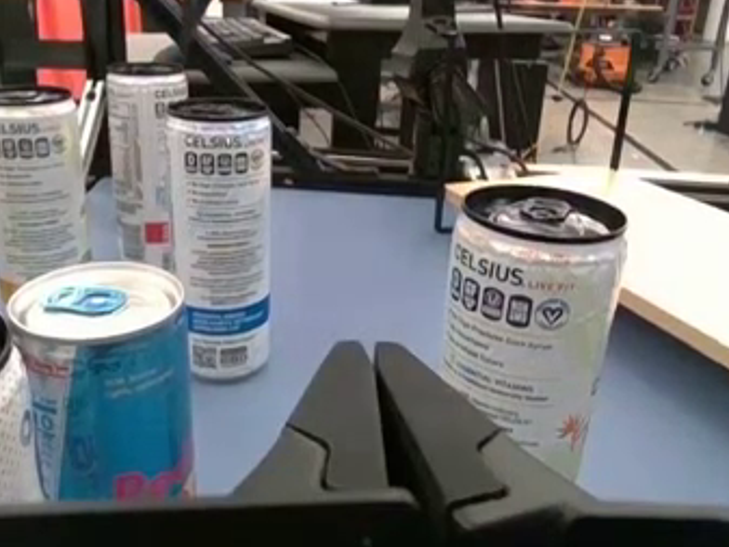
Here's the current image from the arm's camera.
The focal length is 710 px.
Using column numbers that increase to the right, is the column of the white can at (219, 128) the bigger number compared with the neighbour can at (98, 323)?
yes
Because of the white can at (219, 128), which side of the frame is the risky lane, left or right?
left
